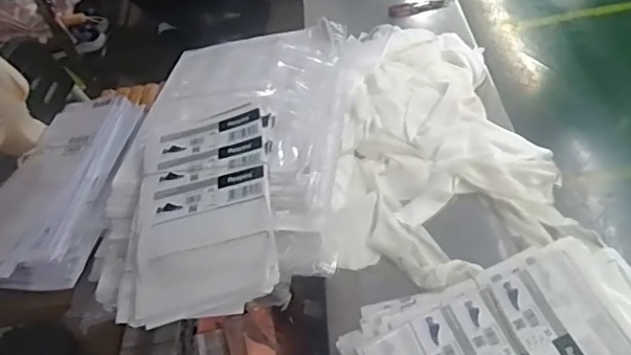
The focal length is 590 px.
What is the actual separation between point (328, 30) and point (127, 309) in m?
0.440

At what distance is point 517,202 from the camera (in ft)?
2.166

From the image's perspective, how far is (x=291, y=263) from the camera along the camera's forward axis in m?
0.598

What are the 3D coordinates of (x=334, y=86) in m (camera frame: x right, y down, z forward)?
(0.025, -0.117, 0.749)

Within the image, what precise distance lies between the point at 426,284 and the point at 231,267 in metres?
0.204

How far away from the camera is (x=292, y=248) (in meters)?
0.597

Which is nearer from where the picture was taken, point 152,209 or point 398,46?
point 152,209

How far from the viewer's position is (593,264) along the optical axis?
57.0 centimetres

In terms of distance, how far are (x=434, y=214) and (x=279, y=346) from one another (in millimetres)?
250

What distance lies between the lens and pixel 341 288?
0.649 meters

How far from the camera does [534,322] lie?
0.550 meters

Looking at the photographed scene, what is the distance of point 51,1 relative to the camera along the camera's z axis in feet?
5.862

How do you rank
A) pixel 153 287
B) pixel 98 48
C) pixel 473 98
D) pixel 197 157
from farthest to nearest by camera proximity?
pixel 98 48 > pixel 473 98 > pixel 197 157 > pixel 153 287

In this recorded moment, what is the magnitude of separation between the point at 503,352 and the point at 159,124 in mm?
477

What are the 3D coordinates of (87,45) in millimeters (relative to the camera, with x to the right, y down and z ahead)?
(-797, -464, 2111)

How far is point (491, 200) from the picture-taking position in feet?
2.220

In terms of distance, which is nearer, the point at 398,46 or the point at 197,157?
the point at 197,157

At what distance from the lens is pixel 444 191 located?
699 millimetres

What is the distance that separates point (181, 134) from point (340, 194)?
0.676ft

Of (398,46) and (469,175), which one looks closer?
(469,175)

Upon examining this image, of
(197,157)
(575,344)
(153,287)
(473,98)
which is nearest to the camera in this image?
(575,344)

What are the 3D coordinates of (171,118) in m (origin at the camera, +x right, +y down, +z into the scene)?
(-0.179, -0.073, 0.745)

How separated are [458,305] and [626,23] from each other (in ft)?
1.974
